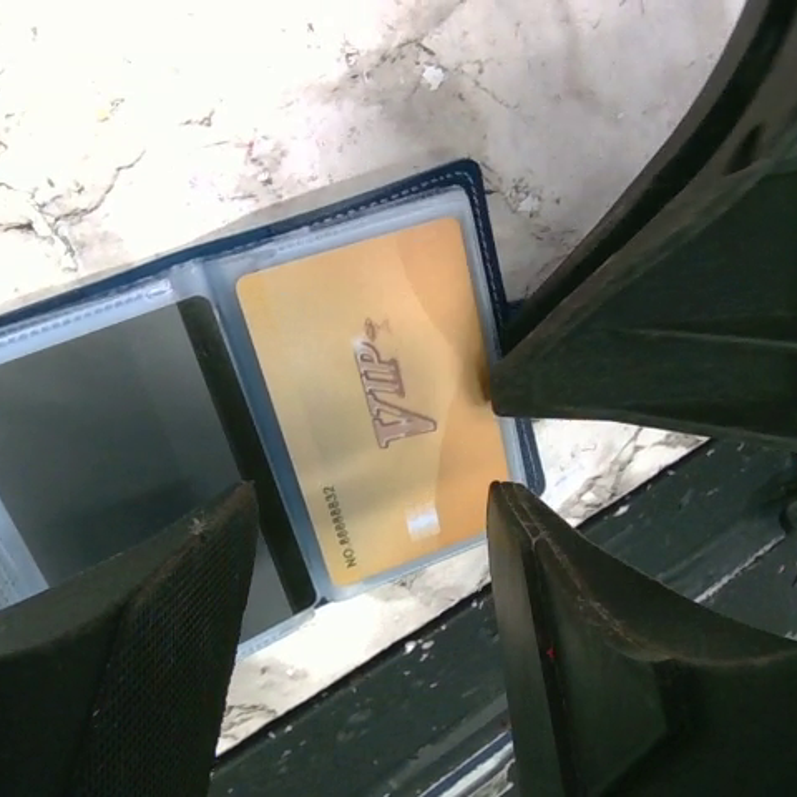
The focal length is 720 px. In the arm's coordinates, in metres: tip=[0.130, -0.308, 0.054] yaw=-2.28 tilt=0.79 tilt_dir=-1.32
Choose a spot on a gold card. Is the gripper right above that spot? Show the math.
Gold card: pixel (362, 311)
Where the gripper would land: (311, 455)
Offset right in the picture ≈ 0.013 m
Offset up in the picture ≈ 0.035 m
Picture right, in the arm's axes = (cos(yaw), sin(yaw)) = (cos(-2.28), sin(-2.28)) = (-0.651, -0.759)
Picture up, in the arm's axes = (-sin(yaw), cos(yaw)) = (0.759, -0.651)
Move = offset right × picture right + offset up × picture up = 0.013 × (-0.651, -0.759) + 0.035 × (0.759, -0.651) = (0.018, -0.033) m
Goal = tip + move = (0.130, -0.308) + (0.018, -0.033) = (0.148, -0.341) m
Length of the move = √(0.018² + (-0.033)²) = 0.038 m
Lined up (within 0.02 m)? 0.038 ≥ 0.02, so no
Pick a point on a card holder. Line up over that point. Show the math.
Card holder: pixel (2, 449)
Where the gripper would land: (311, 455)
Offset right in the picture ≈ -0.064 m
Offset up in the picture ≈ 0.011 m
Picture right, in the arm's axes = (cos(yaw), sin(yaw)) = (cos(-2.28), sin(-2.28)) = (-0.651, -0.759)
Picture up, in the arm's axes = (-sin(yaw), cos(yaw)) = (0.759, -0.651)
Move = offset right × picture right + offset up × picture up = -0.064 × (-0.651, -0.759) + 0.011 × (0.759, -0.651) = (0.050, 0.041) m
Goal = tip + move = (0.130, -0.308) + (0.050, 0.041) = (0.180, -0.267) m
Length of the move = √(0.050² + 0.041²) = 0.065 m
Already lined up (within 0.02 m)? 0.065 ≥ 0.02, so no
